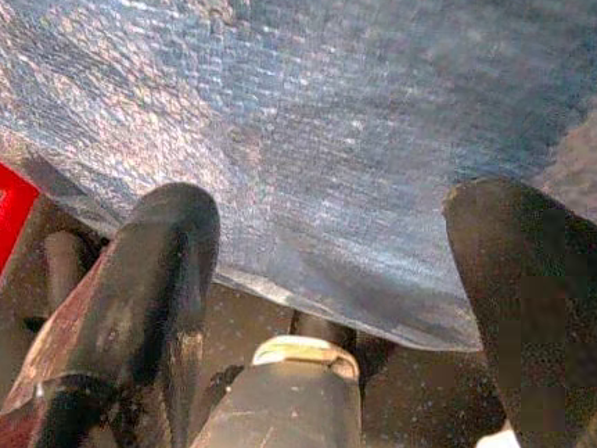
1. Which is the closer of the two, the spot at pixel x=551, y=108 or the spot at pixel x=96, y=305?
The spot at pixel x=96, y=305
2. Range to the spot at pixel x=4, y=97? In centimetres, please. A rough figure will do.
16 cm
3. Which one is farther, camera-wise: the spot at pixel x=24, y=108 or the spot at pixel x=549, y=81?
The spot at pixel x=24, y=108
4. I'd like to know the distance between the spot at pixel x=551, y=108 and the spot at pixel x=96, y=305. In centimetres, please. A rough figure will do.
7 cm
